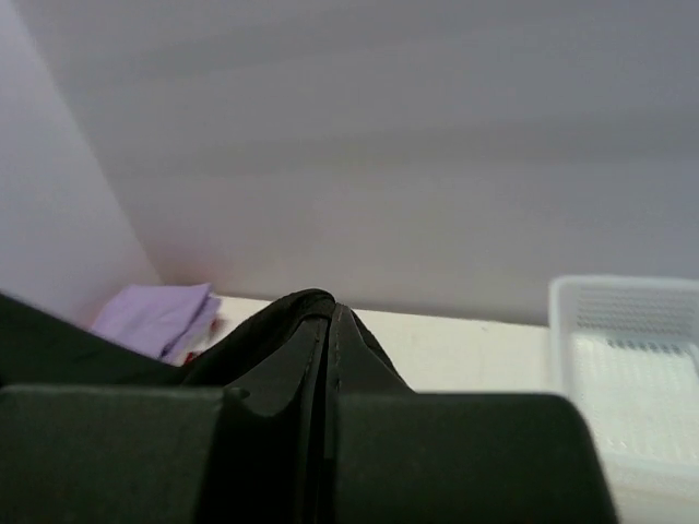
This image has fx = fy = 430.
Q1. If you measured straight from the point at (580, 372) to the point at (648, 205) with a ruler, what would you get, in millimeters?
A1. 278 mm.

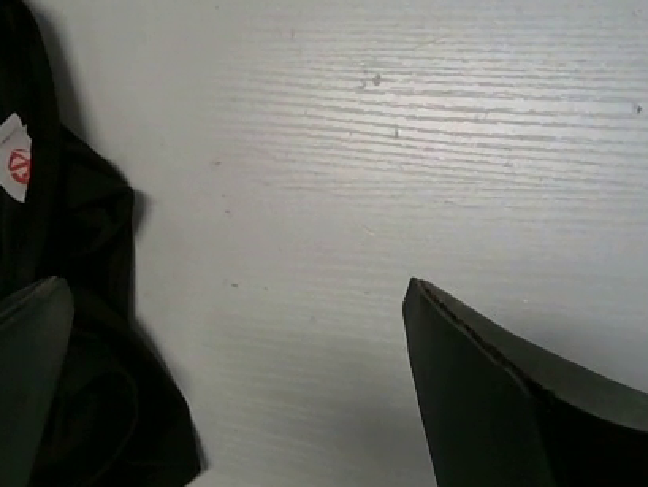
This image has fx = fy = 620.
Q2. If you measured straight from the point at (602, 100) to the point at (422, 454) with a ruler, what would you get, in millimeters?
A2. 142 mm.

